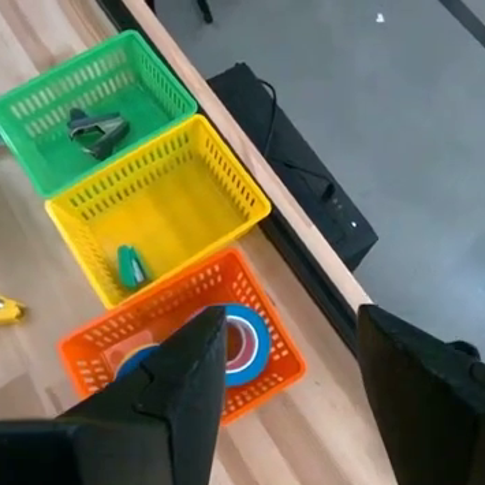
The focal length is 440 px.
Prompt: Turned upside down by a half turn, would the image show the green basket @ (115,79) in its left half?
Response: no

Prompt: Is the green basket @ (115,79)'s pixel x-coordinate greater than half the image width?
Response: no

